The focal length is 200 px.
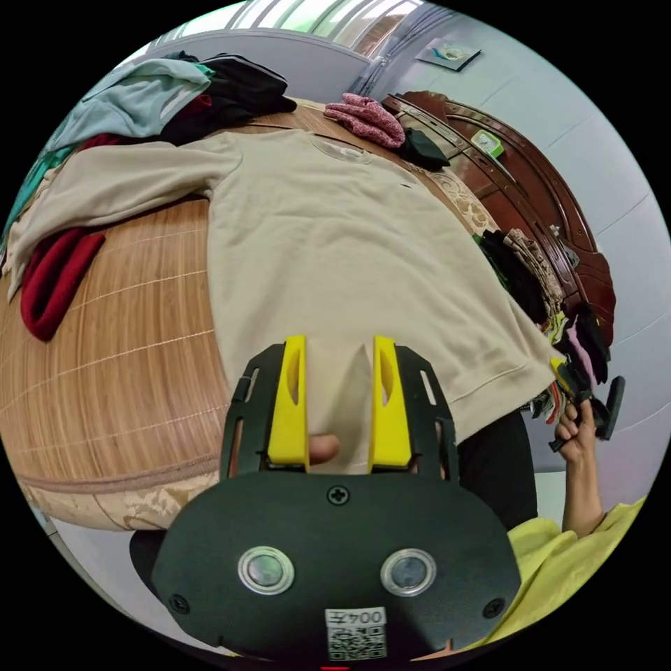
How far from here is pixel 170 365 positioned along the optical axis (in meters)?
0.157

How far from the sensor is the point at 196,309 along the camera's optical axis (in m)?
0.186

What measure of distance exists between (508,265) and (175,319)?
38.62 inches

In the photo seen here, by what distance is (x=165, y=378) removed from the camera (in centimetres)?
15.1

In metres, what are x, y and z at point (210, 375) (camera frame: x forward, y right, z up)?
(0.174, -0.128, -0.034)

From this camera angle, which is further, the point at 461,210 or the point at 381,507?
the point at 461,210

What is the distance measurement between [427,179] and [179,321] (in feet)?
4.210

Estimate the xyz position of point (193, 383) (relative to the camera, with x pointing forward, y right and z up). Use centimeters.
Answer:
(16.4, -14.4, -4.2)

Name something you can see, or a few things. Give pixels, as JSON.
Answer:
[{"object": "khaki long sleeve", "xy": [335, 237]}, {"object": "bamboo mat", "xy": [119, 328]}, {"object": "dark wood headboard", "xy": [538, 196]}]

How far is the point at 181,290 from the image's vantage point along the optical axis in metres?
0.183

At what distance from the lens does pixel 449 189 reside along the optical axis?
2.836 ft

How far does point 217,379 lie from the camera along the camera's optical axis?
17.6 cm

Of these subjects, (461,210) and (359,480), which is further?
(461,210)

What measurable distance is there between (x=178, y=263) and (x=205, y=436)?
0.677 ft

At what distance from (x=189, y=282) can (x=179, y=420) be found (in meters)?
0.156

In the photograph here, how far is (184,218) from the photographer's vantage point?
20.8 cm

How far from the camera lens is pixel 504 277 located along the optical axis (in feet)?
1.982
